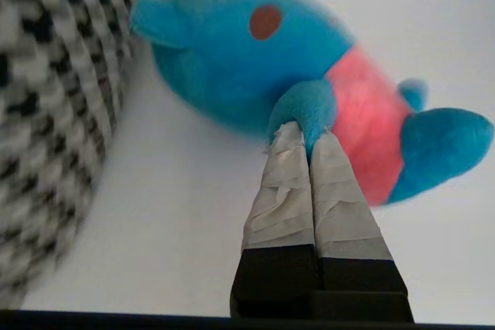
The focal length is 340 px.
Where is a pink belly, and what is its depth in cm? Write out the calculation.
Location: (373, 110)
Endpoints: (341, 59), (398, 175)
Span in pixels = √((398 − 341)² + (175 − 59)²) = 129 px
Real span ≈ 6.1 cm
Depth = focal length × real span / span in pixels = 340 × 6.1 / 129 = 16.1 cm
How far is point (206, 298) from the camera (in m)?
0.21
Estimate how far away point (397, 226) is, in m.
0.25
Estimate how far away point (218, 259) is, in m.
0.22
